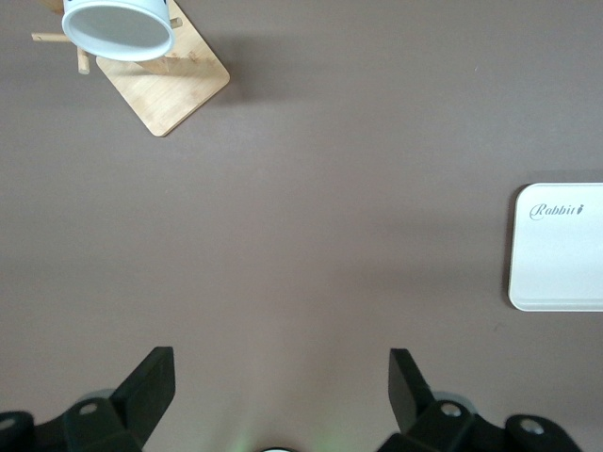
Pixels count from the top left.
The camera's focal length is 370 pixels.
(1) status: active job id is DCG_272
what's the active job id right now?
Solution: the active job id is DCG_272.
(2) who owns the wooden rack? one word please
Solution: unknown
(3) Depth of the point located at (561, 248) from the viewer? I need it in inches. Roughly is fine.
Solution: Around 24 inches.
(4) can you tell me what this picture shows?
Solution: a gripper's two black fingers are over a plain grey-brown surface, with a light-coloured cup on a wooden peg rack at the top left and a white rounded object at the right.
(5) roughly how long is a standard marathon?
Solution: about 42.2 kilometres
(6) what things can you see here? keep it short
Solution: a cup, a wooden rack with pegs, a white rounded object, black gripper fingers
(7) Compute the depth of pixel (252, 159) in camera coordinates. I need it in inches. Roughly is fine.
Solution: It's roughly 24 inches from the lens.
